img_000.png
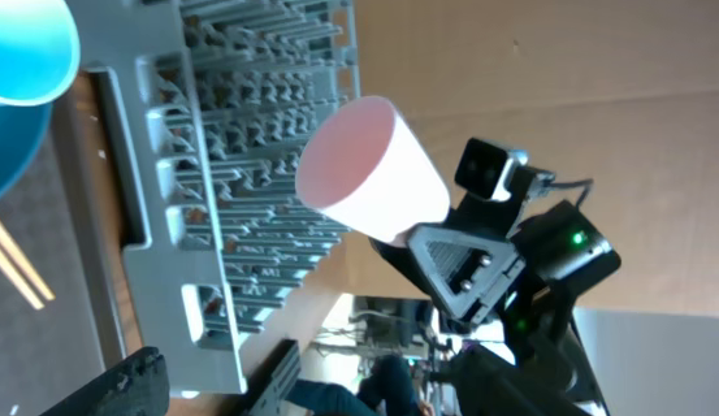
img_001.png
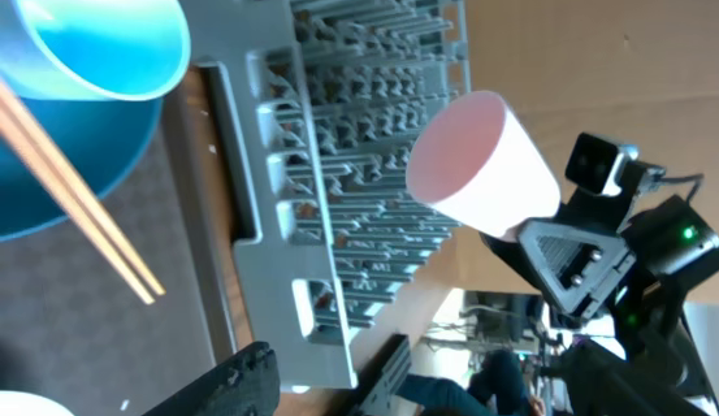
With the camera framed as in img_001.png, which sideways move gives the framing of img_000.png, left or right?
right
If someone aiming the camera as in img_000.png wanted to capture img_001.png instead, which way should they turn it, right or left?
left
